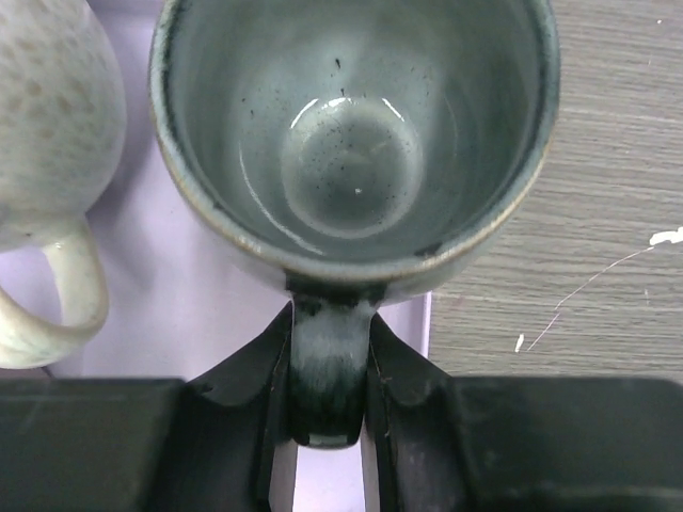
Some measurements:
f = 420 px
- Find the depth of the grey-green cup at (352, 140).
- 13.2cm
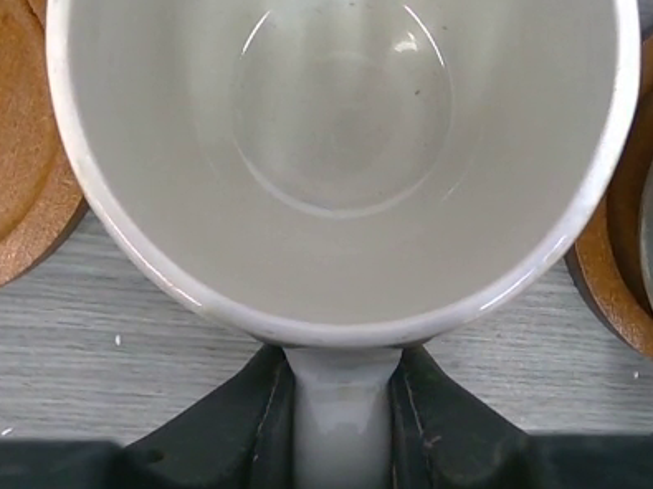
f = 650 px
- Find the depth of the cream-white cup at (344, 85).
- 16.1cm
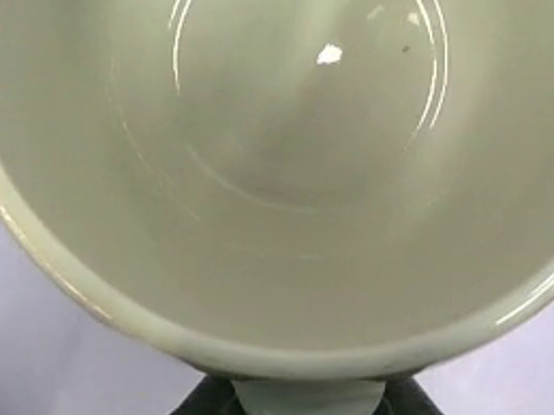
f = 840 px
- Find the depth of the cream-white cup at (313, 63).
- 15.3cm
